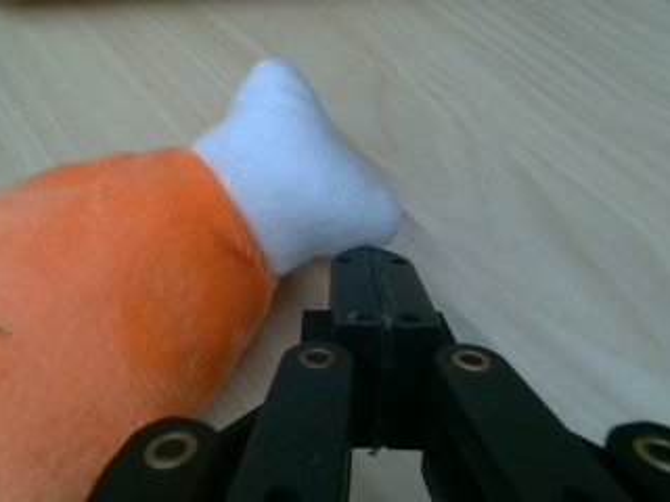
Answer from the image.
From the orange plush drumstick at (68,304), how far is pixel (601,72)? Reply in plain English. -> The distance from the orange plush drumstick at (68,304) to pixel (601,72) is 7.0 inches.
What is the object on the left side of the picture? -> A plush toy shaped like a drumstick
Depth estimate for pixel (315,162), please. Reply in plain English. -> The camera sees pixel (315,162) at a depth of 4.4 inches.
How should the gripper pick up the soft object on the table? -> Open the jaws, close them gently around the narrower white end, and lift slowly.
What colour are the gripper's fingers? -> Black
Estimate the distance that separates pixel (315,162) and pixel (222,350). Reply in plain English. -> Measured point to point, pixel (315,162) and pixel (222,350) are 1.9 inches apart.
